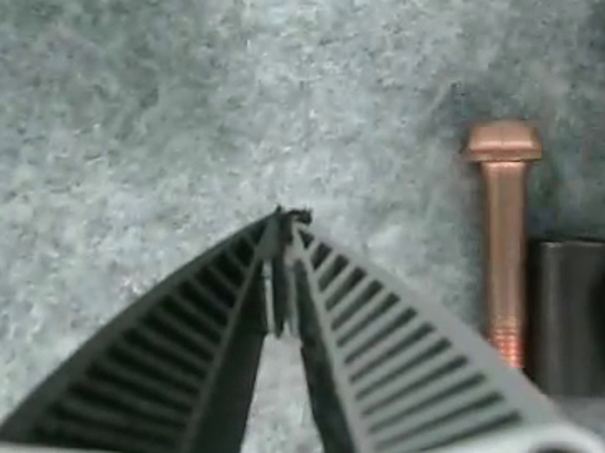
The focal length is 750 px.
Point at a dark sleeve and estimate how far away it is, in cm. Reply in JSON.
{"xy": [569, 315], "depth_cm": 16.7}
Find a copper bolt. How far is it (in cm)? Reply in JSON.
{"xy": [502, 229], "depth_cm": 17.1}
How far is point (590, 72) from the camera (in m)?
0.18
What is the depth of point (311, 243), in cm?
12.3
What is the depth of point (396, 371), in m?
0.09
